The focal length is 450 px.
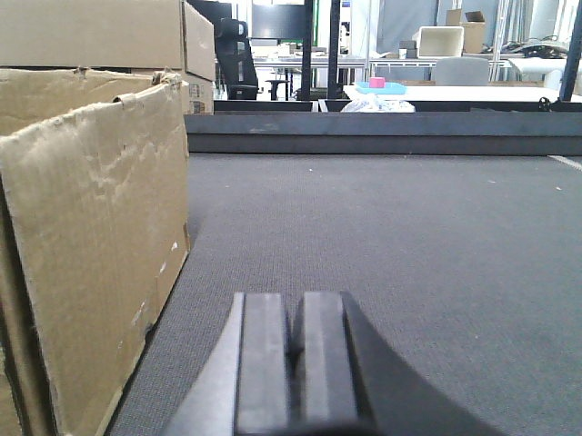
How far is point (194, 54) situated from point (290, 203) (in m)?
0.442

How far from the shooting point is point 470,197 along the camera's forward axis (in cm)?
68.6

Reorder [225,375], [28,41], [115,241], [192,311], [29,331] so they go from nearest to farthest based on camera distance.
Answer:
[225,375], [29,331], [115,241], [192,311], [28,41]

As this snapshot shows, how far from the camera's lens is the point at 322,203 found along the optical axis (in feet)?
2.181

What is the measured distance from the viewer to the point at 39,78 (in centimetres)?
43.6

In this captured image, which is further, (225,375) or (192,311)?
(192,311)

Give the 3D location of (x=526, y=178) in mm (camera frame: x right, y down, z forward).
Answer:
(405, -43, 782)

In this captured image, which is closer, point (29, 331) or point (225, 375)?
point (225, 375)

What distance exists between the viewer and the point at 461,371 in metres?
0.329

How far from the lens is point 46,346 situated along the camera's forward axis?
0.679ft

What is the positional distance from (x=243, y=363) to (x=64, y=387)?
0.181 metres

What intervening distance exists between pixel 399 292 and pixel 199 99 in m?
0.712

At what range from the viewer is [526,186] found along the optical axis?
0.740 metres

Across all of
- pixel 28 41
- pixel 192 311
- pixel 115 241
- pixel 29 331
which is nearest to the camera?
pixel 29 331

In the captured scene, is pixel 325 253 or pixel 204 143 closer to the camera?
pixel 325 253

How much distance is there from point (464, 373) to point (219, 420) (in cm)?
30.3

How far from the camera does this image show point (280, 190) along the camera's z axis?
72.2 centimetres

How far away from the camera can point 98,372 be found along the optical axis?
0.859ft

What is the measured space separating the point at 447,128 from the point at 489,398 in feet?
2.462

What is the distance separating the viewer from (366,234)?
1.825 feet

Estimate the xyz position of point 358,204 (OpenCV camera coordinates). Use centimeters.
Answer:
(9.9, 0.2, 65.6)

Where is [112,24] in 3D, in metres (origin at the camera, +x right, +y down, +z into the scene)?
(-0.330, -0.333, 0.839)

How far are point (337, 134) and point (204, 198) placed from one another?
38.7 centimetres
